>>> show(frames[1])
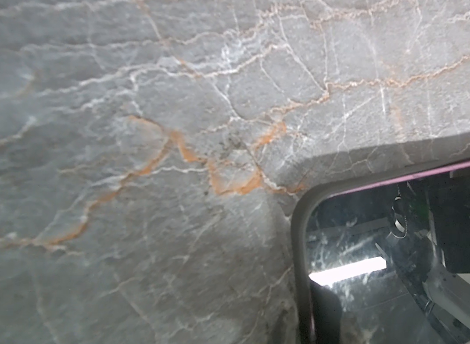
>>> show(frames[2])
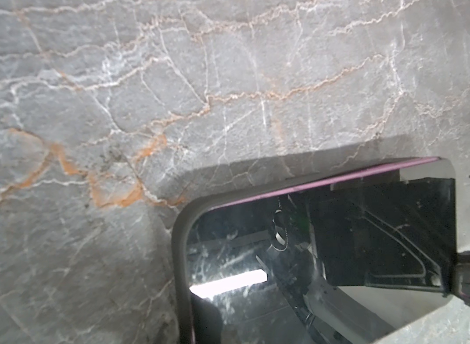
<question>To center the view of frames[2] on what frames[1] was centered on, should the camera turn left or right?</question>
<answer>left</answer>
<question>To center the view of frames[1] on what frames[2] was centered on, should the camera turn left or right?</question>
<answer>right</answer>
